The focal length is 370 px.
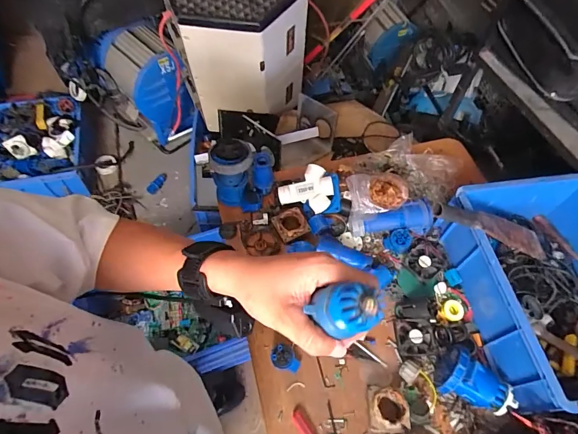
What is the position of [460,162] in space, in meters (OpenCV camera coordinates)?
(0.514, -0.163, 1.109)

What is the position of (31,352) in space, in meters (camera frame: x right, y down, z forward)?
(-0.186, 0.097, 0.267)

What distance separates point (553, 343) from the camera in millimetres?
799

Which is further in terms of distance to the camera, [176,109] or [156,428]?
[176,109]

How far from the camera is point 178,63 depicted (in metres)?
1.603

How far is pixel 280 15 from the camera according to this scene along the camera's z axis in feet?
3.928

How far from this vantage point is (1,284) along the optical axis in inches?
10.91

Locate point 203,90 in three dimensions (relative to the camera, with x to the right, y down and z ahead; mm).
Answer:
(-336, -498, 1458)

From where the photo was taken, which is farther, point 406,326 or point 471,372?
point 406,326

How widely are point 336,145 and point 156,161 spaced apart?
1.033 m

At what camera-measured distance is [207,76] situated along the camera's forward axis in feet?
4.605

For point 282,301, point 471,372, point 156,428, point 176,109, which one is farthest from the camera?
point 176,109

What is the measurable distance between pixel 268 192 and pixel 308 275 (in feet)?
2.588

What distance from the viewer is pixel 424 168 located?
1.140 metres

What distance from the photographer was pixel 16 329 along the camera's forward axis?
0.900ft

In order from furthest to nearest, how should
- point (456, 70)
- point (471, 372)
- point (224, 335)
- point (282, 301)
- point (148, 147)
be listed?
point (148, 147) > point (456, 70) > point (224, 335) > point (471, 372) > point (282, 301)

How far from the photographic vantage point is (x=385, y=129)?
62.43 inches

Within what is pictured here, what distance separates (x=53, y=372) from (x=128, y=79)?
1692 mm

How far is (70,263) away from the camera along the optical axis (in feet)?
1.200

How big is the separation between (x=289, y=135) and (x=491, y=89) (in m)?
1.063

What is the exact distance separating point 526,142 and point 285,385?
168.8cm

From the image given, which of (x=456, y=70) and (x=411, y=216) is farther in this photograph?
(x=456, y=70)

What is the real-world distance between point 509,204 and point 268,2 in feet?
3.075
